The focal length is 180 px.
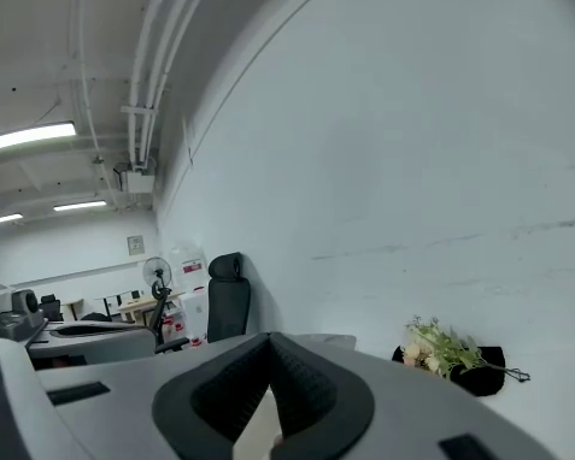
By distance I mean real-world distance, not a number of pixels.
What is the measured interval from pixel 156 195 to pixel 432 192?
5.546 meters

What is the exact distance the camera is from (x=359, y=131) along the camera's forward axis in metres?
0.523

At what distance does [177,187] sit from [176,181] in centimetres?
12.5

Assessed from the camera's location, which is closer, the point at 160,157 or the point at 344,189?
the point at 344,189

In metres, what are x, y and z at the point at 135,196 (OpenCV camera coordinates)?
(-4.431, -1.075, 4.282)

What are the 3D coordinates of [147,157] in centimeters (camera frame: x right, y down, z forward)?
(-223.6, -124.7, 237.7)

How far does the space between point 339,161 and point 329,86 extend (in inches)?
11.41

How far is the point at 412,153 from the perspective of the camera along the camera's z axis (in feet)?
1.397

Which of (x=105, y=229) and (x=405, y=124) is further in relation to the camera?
(x=105, y=229)

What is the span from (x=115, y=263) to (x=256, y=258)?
6.277 m

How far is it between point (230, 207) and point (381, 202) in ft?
3.034

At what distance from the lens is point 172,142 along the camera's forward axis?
7.529 ft

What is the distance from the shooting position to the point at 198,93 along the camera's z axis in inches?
58.69

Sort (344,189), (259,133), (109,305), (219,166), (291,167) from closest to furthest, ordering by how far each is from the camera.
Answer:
1. (344,189)
2. (291,167)
3. (259,133)
4. (219,166)
5. (109,305)

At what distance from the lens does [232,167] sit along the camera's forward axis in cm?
110.5

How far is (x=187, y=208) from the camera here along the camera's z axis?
6.503ft

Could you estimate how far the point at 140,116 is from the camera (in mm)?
1670

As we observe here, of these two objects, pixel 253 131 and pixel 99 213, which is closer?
pixel 253 131

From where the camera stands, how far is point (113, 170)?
2591mm

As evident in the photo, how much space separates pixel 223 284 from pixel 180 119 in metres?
2.240

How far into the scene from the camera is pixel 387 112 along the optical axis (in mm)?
453

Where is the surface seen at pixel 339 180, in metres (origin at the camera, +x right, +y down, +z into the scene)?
(0.174, -0.167, 0.597)

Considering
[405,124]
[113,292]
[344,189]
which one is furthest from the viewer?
[113,292]
